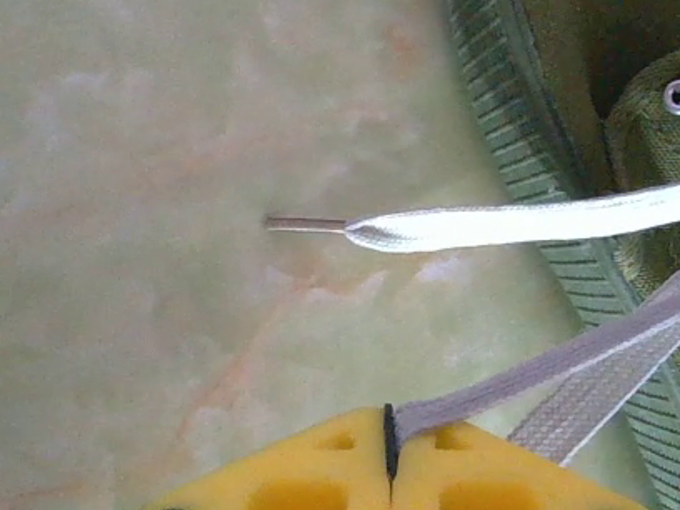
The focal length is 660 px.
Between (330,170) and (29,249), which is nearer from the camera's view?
(29,249)

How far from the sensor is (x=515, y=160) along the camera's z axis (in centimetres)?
15.1

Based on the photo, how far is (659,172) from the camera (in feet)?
0.471

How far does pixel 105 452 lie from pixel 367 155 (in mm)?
86

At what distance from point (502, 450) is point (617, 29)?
0.384ft

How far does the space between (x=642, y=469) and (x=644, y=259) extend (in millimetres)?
82

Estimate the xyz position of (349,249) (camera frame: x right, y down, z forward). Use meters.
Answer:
(0.002, -0.002, 0.156)

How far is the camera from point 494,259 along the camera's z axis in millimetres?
175

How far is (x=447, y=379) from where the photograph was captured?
165mm

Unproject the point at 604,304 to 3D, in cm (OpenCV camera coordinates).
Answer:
(6.5, 1.2, 15.8)

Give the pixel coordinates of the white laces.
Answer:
(569, 215)

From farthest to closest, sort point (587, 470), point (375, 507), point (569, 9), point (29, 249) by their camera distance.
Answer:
1. point (587, 470)
2. point (569, 9)
3. point (29, 249)
4. point (375, 507)

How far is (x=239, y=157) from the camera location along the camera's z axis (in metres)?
0.146

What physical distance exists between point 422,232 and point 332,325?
0.030 m

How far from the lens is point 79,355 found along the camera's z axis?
12.9 centimetres

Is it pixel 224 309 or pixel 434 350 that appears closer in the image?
pixel 224 309

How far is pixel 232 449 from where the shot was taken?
140mm

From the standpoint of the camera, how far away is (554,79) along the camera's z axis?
0.143 metres
